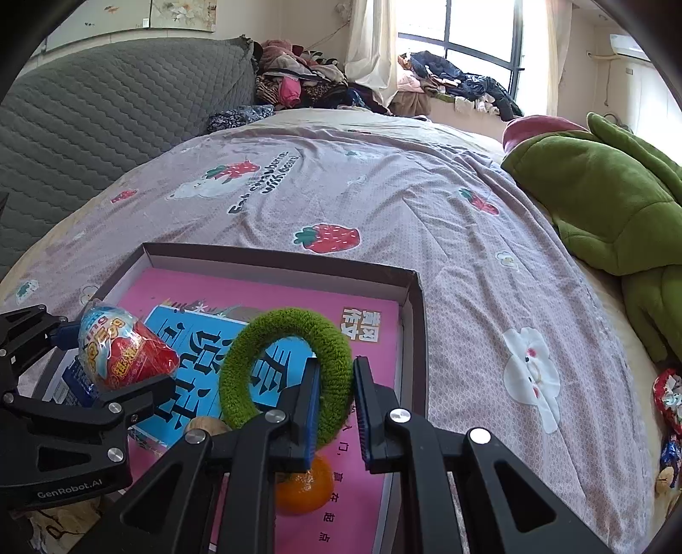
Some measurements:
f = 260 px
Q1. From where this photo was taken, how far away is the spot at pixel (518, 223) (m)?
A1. 0.340 m

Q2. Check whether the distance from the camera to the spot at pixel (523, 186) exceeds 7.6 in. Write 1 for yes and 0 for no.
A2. 1

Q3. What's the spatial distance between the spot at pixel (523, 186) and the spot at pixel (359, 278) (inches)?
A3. 20.7 in

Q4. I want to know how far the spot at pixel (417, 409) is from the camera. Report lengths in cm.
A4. 13.4 cm

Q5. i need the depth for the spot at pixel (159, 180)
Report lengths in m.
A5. 0.436 m

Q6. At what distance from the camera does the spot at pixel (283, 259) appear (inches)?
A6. 8.9 in

